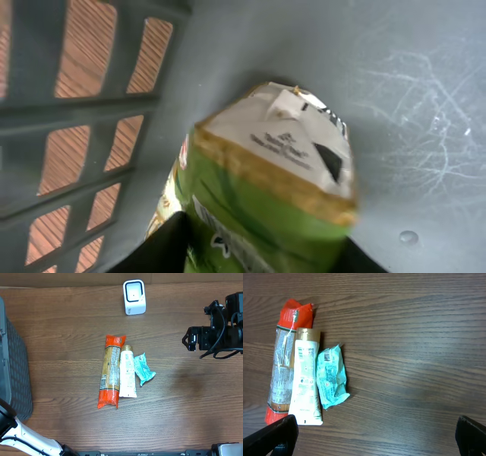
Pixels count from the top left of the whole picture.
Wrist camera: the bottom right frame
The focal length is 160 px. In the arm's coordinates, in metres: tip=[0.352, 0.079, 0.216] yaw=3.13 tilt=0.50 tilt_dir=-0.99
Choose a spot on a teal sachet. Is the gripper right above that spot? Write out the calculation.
Teal sachet: pixel (331, 375)
Where the gripper would land: (410, 380)
Gap right in the picture ≈ -0.156 m
Gap up in the picture ≈ 0.007 m
Picture right, in the arm's axes = (cos(yaw), sin(yaw)) = (cos(3.13), sin(3.13)) = (-1.000, 0.012)
Picture up, in the arm's axes = (-sin(yaw), cos(yaw)) = (-0.012, -1.000)
Move = gap right × picture right + gap up × picture up = -0.156 × (-1.000, 0.012) + 0.007 × (-0.012, -1.000) = (0.156, -0.009) m
Goal = tip + move = (0.352, 0.079) + (0.156, -0.009) = (0.508, 0.070) m
Distance to move = √(0.156² + (-0.009)²) = 0.156 m
Lined up (within 0.02 m)? 0.156 ≥ 0.02, so no
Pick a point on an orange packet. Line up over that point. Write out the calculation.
Orange packet: pixel (283, 360)
Where the gripper would land: (410, 380)
Gap right in the picture ≈ -0.268 m
Gap up in the picture ≈ 0.036 m
Picture right, in the arm's axes = (cos(yaw), sin(yaw)) = (cos(3.13), sin(3.13)) = (-1.000, 0.012)
Picture up, in the arm's axes = (-sin(yaw), cos(yaw)) = (-0.012, -1.000)
Move = gap right × picture right + gap up × picture up = -0.268 × (-1.000, 0.012) + 0.036 × (-0.012, -1.000) = (0.268, -0.039) m
Goal = tip + move = (0.352, 0.079) + (0.268, -0.039) = (0.620, 0.040) m
Distance to move = √(0.268² + (-0.039)²) = 0.271 m
Lined up before the move (within 0.02 m)? 0.271 ≥ 0.02, so no
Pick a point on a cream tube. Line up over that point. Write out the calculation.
Cream tube: pixel (306, 376)
Where the gripper would land: (410, 380)
Gap right in the picture ≈ -0.210 m
Gap up in the picture ≈ 0.002 m
Picture right, in the arm's axes = (cos(yaw), sin(yaw)) = (cos(3.13), sin(3.13)) = (-1.000, 0.012)
Picture up, in the arm's axes = (-sin(yaw), cos(yaw)) = (-0.012, -1.000)
Move = gap right × picture right + gap up × picture up = -0.210 × (-1.000, 0.012) + 0.002 × (-0.012, -1.000) = (0.210, -0.005) m
Goal = tip + move = (0.352, 0.079) + (0.210, -0.005) = (0.562, 0.074) m
Distance to move = √(0.210² + (-0.005)²) = 0.210 m
Lined up before the move (within 0.02 m)? 0.210 ≥ 0.02, so no
